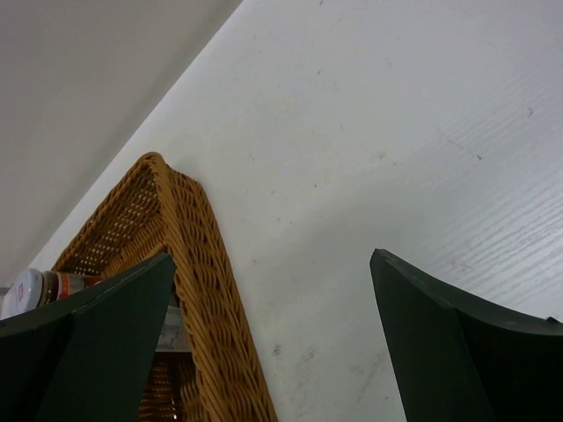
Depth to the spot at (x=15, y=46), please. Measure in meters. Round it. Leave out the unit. 0.45
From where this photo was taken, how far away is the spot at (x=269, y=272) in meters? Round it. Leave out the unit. 0.30
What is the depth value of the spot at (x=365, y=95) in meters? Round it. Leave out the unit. 0.29
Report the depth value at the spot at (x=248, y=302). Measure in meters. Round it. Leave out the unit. 0.30
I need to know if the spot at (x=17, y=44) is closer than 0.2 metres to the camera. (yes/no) no
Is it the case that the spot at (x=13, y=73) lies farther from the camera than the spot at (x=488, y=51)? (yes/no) yes
